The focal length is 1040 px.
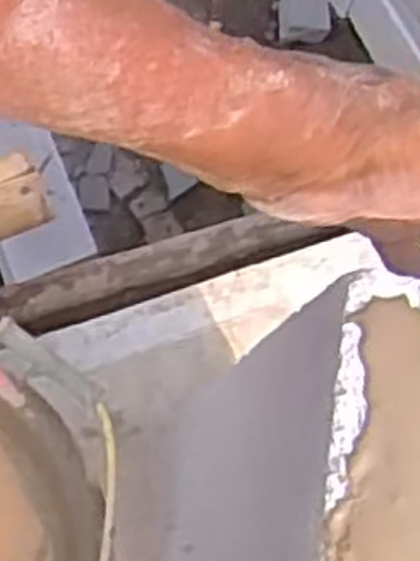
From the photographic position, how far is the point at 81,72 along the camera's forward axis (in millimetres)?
250

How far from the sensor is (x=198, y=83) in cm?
27.0

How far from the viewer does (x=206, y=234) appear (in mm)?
1079

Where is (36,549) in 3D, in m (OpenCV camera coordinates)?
(-0.113, 0.173, 0.697)

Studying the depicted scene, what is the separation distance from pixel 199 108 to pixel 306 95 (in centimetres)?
3.3

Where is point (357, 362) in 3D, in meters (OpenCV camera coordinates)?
(0.041, 0.022, 0.300)

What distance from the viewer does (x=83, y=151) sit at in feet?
8.16

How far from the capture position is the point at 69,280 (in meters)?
1.04

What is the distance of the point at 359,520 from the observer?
28.9cm

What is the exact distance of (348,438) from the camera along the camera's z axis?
0.30 meters

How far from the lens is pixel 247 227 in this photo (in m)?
1.08

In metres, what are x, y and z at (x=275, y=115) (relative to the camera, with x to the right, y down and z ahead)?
(0.018, -0.045, 0.284)

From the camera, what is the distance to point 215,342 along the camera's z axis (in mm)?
867
